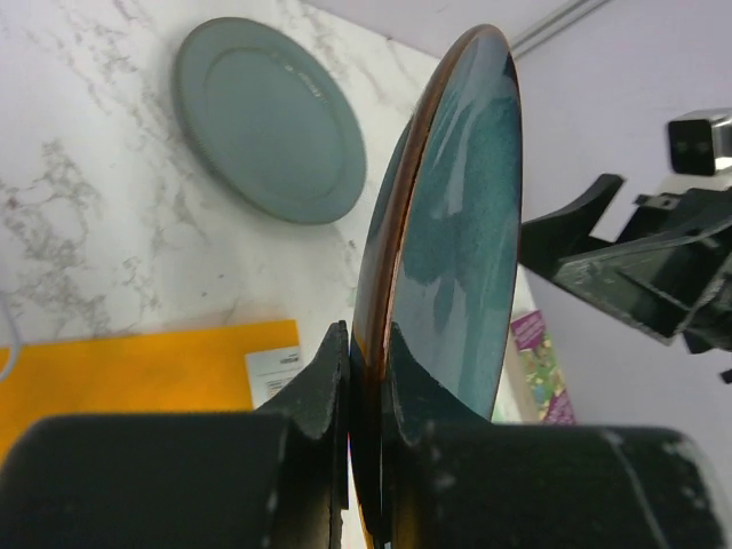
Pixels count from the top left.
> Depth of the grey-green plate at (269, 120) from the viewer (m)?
Roughly 0.447 metres.
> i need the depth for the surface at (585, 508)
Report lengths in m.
Approximately 0.030 metres.
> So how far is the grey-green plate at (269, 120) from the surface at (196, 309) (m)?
My estimate is 0.209 metres.
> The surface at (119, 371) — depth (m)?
That's 0.298 metres.
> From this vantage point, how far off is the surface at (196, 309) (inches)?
I'd say 13.8 inches.
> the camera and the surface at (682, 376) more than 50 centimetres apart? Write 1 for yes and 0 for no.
1
